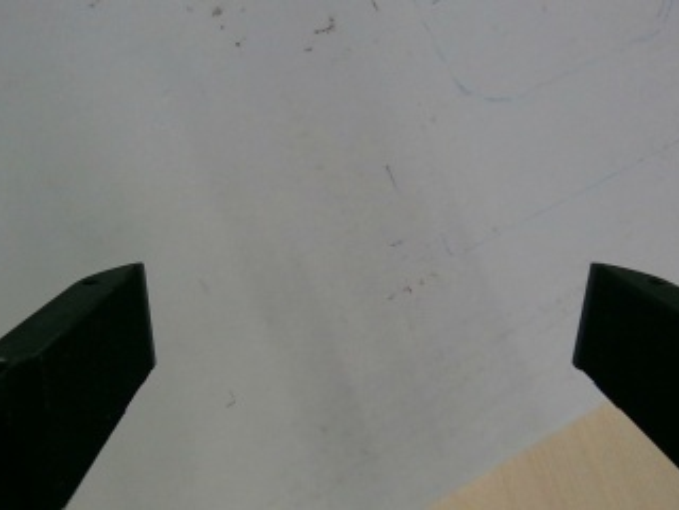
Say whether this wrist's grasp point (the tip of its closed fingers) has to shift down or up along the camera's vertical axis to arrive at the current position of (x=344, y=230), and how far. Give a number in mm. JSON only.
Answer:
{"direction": "up", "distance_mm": 21}

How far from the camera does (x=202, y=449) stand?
245mm

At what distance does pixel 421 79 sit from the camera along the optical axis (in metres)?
0.28

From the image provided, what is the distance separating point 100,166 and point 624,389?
0.834ft

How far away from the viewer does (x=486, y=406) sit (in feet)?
0.90

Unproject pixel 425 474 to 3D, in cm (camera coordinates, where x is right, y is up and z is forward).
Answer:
(4.9, -12.6, 26.5)

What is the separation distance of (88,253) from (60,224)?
0.071 feet

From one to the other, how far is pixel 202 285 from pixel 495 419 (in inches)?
7.36

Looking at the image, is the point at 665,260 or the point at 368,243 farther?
the point at 665,260

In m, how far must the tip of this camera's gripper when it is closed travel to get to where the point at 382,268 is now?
0.16

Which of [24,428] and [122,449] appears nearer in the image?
[24,428]

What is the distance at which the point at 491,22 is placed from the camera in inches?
11.61

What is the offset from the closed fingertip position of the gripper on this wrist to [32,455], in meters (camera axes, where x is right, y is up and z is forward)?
(-0.046, -0.021, -0.052)

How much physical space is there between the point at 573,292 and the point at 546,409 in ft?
0.24

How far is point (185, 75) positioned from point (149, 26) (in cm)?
3.5

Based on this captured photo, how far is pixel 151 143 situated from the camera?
25.2 centimetres

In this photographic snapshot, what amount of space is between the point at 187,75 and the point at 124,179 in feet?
0.23

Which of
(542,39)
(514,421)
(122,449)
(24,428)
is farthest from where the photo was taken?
(542,39)

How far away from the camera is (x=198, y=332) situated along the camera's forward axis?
0.818ft

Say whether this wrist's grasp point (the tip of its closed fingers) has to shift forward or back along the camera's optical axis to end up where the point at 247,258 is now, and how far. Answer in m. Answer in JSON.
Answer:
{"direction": "forward", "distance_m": 0.144}

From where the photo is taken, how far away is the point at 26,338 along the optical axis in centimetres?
6.5

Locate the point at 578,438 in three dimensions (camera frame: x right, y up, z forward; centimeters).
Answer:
(14.4, -11.1, 28.3)

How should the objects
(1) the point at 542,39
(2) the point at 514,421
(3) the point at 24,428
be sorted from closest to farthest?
(3) the point at 24,428, (2) the point at 514,421, (1) the point at 542,39

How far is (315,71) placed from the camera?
27.2cm

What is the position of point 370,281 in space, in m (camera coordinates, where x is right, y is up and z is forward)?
(0.017, -0.015, 0.268)

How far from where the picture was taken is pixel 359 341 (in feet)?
0.87

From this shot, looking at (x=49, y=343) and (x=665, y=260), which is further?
(x=665, y=260)
